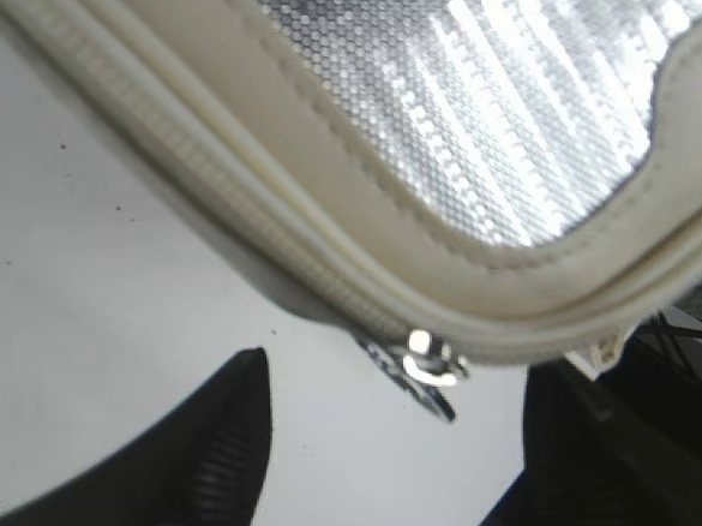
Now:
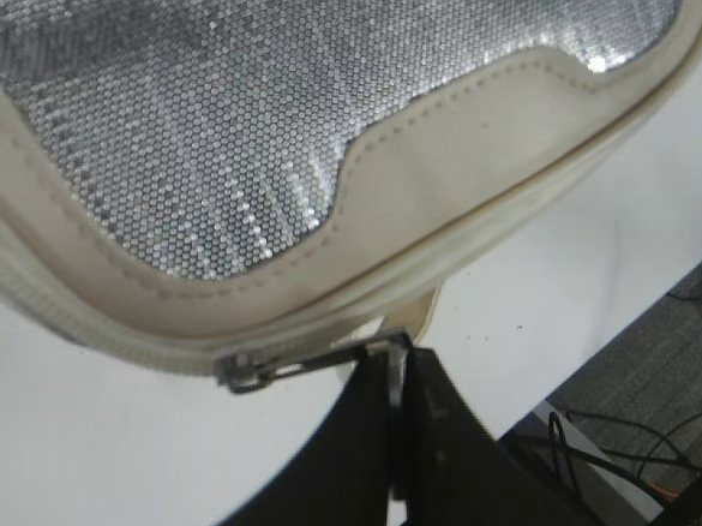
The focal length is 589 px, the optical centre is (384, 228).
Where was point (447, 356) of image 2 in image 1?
hidden
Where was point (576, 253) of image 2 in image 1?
hidden
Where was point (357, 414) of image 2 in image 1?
on the gripper
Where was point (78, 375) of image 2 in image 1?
[175, 359]
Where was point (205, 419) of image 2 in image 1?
[313, 377]
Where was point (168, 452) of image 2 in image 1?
[284, 416]
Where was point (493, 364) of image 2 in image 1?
hidden
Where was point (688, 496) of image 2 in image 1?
out of view
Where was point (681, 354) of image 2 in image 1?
out of view
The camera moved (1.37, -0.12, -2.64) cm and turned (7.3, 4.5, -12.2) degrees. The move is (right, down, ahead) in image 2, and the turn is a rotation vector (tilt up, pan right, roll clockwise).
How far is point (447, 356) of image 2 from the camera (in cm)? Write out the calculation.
Match in image 1: hidden, so can't triangulate
Estimated depth ≈ 28.0 cm
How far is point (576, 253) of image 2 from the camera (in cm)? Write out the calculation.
Match in image 1: hidden, so can't triangulate
Estimated depth ≈ 30.6 cm
